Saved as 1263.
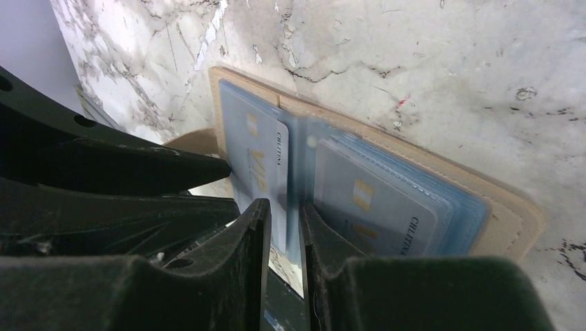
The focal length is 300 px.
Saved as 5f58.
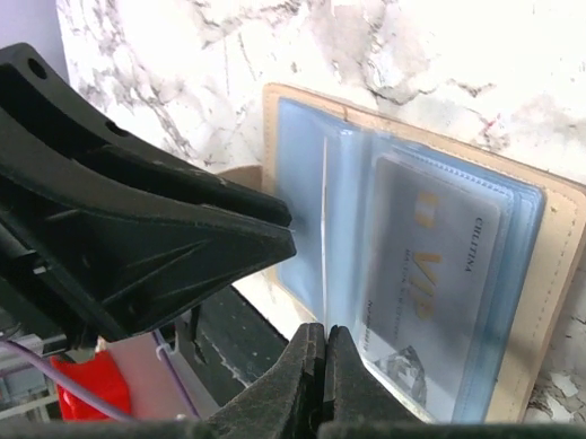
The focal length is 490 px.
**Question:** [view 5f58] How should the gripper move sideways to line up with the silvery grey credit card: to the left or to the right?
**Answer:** right

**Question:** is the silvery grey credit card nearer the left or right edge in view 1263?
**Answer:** right

